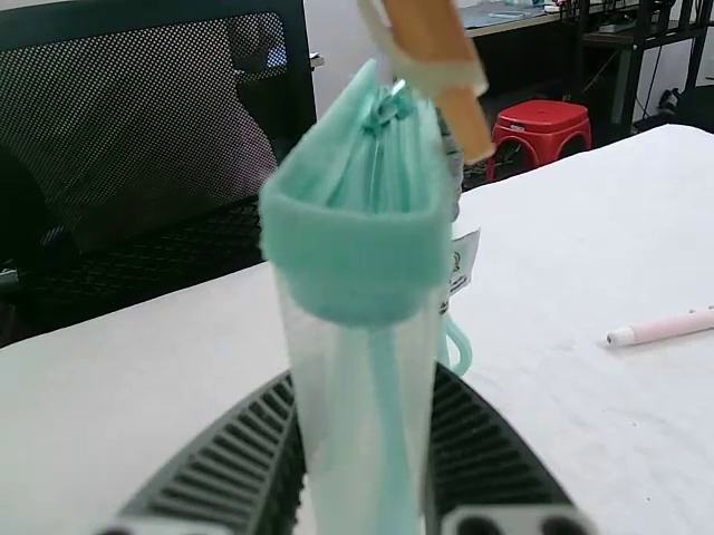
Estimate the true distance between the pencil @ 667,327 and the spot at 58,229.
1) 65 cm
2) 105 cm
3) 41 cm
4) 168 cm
1) 65 cm
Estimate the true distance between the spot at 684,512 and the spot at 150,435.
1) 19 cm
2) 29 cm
2) 29 cm
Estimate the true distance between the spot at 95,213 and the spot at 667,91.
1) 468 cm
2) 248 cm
2) 248 cm
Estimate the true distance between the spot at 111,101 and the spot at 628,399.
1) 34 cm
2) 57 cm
2) 57 cm
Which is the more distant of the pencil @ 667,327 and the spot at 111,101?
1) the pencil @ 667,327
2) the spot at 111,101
2) the spot at 111,101
